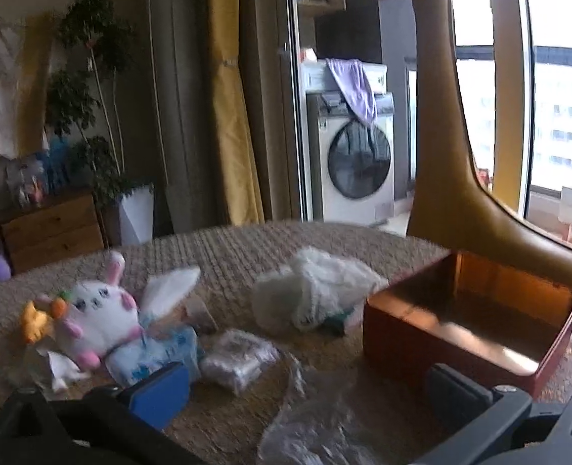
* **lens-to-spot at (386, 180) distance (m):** 2.28
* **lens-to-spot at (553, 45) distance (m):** 1.74
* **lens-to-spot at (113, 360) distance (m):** 0.38
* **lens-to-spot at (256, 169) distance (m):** 1.86
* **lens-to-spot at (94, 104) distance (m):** 1.69
